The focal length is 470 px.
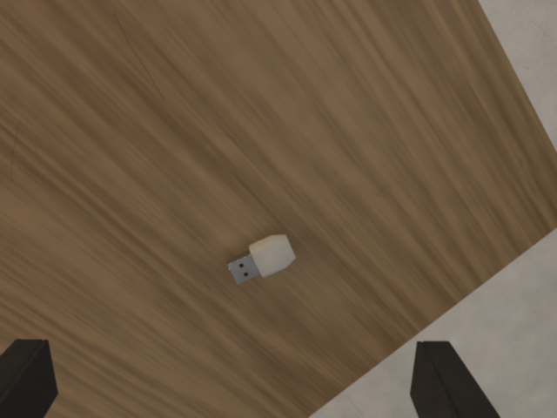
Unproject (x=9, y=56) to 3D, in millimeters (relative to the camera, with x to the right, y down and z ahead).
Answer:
(-96, -54, 168)

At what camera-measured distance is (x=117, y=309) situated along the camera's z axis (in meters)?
0.218

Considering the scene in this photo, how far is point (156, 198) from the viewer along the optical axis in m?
0.200

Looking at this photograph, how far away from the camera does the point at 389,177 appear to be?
21.8cm

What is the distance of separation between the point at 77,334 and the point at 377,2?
0.641 ft

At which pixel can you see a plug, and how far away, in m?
[262,259], 0.211 m

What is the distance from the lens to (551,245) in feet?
0.835

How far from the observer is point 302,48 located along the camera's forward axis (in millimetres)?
186

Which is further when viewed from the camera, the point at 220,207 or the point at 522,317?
the point at 522,317

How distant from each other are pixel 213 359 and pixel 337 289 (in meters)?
0.072

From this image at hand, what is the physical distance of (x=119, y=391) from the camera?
237mm

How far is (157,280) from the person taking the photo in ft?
0.707

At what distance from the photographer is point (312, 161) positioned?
207 mm

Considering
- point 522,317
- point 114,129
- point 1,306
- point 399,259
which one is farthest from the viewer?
point 522,317

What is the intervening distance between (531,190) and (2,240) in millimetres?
246

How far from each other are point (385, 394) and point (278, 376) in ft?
0.228

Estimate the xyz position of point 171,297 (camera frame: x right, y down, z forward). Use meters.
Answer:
(-0.050, 0.041, 0.221)

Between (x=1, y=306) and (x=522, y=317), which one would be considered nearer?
(x=1, y=306)
